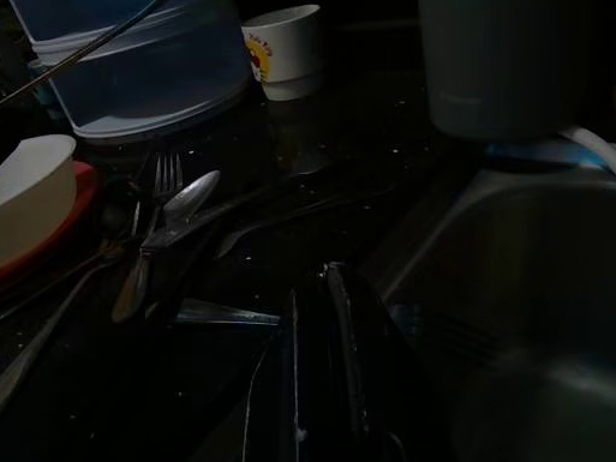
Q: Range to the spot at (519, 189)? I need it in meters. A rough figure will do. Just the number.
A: 0.34
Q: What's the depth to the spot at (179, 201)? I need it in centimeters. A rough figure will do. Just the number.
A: 34
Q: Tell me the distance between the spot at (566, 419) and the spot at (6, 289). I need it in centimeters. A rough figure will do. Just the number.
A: 41
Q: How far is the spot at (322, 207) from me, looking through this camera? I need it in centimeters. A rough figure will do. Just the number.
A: 31
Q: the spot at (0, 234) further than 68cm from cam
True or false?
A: False
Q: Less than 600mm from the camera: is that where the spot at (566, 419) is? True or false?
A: True
